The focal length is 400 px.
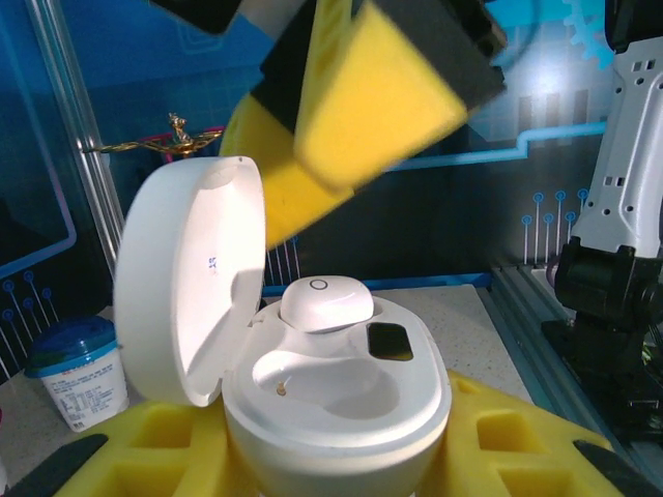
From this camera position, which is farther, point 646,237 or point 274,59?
point 646,237

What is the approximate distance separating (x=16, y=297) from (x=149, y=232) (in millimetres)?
729

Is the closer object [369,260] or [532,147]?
[532,147]

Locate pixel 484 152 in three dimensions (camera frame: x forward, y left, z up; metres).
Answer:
(0.688, -0.262, 0.163)

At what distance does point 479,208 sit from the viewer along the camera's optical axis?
28.29 inches

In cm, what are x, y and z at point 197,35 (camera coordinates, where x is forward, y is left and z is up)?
(67.9, 22.8, 36.0)

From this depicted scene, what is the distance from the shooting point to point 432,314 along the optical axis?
0.617 meters

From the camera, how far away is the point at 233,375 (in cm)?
6.9

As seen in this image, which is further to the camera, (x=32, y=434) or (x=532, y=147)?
(x=532, y=147)

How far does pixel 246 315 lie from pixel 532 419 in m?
0.060

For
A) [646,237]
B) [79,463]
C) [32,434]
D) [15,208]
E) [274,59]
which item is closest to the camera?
[79,463]

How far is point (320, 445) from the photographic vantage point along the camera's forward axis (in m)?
0.054

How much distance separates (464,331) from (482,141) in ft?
1.083

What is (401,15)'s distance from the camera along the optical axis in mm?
90

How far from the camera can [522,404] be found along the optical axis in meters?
0.071

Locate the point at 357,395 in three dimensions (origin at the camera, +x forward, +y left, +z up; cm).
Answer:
(6.6, -0.4, -2.4)

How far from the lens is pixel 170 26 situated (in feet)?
2.229

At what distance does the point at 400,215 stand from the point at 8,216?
2.076ft

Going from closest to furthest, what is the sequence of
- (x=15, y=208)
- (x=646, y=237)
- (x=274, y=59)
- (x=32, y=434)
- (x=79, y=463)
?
(x=79, y=463), (x=274, y=59), (x=646, y=237), (x=32, y=434), (x=15, y=208)

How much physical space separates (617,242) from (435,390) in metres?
0.401

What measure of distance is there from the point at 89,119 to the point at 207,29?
28.28 inches

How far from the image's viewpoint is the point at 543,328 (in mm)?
530

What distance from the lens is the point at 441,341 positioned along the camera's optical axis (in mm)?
544
